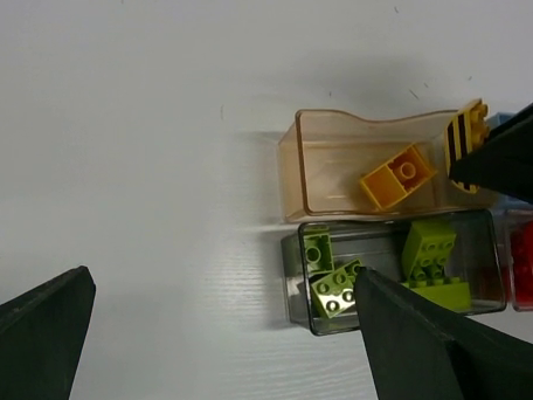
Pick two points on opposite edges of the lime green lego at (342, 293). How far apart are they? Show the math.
Physical span ≈ 3.1 cm
Opposite edges: (331, 273), (350, 307)
Span in the image = √((350 - 331)² + (307 - 273)²) = 39 px
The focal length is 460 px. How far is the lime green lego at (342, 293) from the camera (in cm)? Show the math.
Distance = focal length × physical span / span in the image = 460 × 3.1 / 39 = 36.6 cm
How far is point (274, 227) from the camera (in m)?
0.390
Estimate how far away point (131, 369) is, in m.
0.353
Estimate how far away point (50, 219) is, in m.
0.358
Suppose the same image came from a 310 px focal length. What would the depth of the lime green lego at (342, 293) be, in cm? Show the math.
Distance = focal length × physical span / span in the image = 310 × 3.1 / 39 = 24.6 cm
